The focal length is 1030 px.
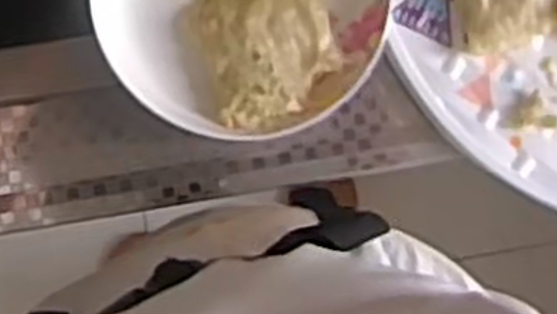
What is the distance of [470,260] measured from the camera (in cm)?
161.6

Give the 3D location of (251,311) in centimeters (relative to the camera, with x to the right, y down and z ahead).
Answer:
(-1.0, 5.9, 39.3)

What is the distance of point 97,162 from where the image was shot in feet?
3.080

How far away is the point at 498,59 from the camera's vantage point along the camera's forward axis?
68.4cm

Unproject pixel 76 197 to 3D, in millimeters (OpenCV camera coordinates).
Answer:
(-186, 37, 939)

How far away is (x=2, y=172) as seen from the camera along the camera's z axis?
36.65 inches

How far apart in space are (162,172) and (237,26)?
0.331m

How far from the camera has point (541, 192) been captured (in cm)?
68.9

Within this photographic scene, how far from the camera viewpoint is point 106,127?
0.939 metres

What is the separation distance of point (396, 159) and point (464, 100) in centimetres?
29.1

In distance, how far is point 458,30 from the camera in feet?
2.235

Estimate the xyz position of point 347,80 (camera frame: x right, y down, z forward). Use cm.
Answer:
(4.2, -4.7, 64.9)

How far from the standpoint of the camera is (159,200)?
951 mm

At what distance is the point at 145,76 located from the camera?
2.089 feet

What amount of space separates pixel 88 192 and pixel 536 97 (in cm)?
43.2
